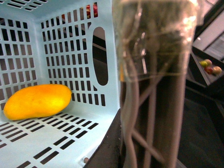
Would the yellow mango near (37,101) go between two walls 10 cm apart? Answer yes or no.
Yes

